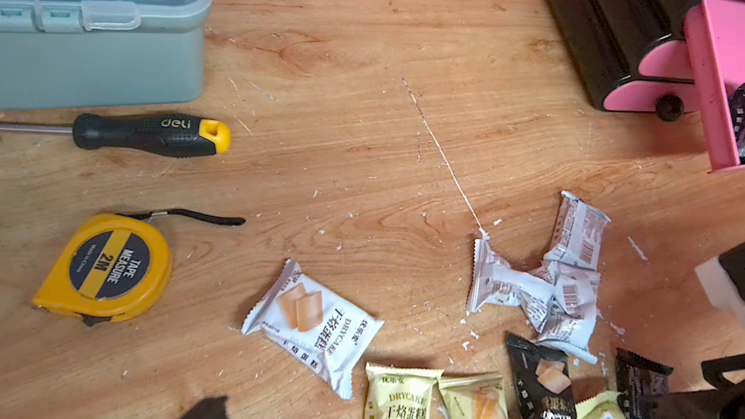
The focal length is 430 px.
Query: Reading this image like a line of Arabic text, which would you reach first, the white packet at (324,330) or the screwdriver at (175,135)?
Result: The white packet
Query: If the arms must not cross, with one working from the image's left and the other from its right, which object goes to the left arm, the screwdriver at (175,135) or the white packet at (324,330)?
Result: The screwdriver
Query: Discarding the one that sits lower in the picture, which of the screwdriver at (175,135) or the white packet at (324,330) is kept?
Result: The screwdriver
